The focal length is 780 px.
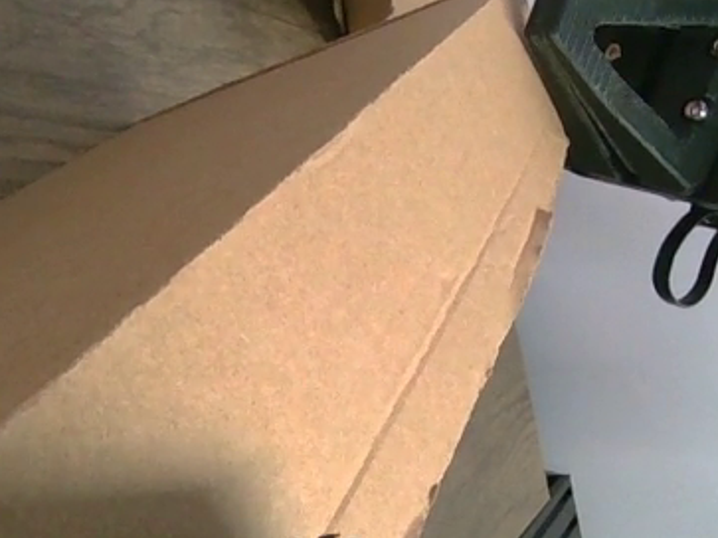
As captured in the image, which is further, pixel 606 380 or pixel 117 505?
pixel 606 380

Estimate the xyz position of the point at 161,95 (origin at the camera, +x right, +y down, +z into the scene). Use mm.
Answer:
(-95, -83, 371)

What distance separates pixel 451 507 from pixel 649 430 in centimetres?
29.2

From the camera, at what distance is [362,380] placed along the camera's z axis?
120 mm

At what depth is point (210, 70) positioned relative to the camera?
0.41m

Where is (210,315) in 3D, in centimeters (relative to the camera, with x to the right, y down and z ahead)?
(-1.8, 0.6, 9.4)

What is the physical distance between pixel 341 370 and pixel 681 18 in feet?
0.65

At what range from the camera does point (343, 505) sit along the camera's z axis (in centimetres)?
10.9

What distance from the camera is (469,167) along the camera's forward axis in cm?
17.7

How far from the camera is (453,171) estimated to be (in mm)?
169

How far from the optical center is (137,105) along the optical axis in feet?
1.17

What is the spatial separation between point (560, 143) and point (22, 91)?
0.20m

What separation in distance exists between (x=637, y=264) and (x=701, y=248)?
0.06m

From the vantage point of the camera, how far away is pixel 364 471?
0.12 metres

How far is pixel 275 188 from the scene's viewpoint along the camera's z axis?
0.370ft

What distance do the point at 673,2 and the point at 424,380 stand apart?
0.18 m

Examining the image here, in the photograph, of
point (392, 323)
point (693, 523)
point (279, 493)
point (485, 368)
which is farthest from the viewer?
point (693, 523)

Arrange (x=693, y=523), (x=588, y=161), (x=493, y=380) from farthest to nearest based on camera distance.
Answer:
1. (x=693, y=523)
2. (x=493, y=380)
3. (x=588, y=161)

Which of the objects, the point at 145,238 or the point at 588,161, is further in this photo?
the point at 588,161

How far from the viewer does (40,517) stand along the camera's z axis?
0.07 meters

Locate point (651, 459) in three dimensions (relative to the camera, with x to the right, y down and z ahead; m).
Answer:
(0.285, 0.187, 0.764)
